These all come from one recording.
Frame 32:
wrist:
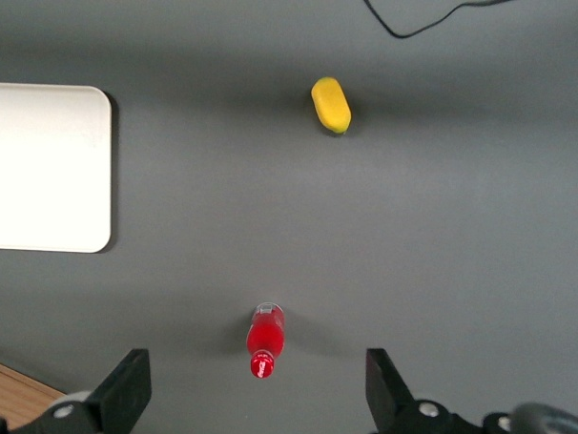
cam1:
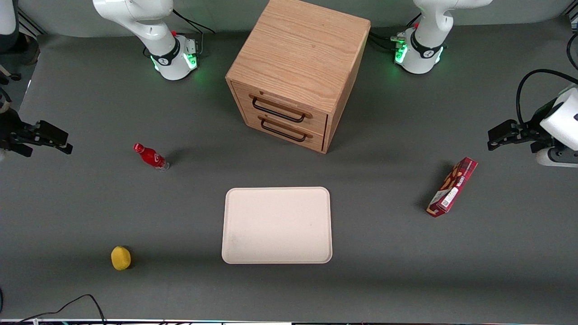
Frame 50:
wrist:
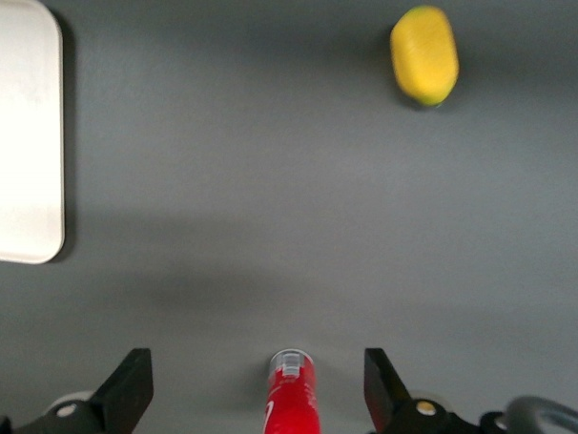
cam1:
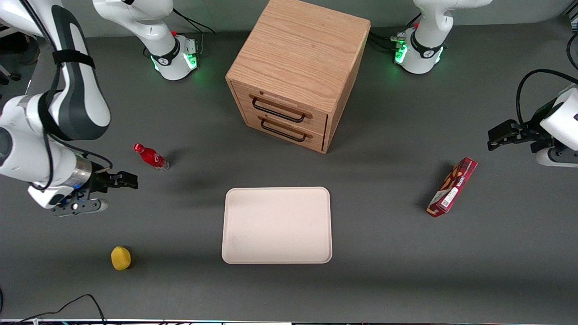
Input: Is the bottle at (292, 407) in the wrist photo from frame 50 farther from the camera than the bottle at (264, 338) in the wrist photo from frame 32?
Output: no
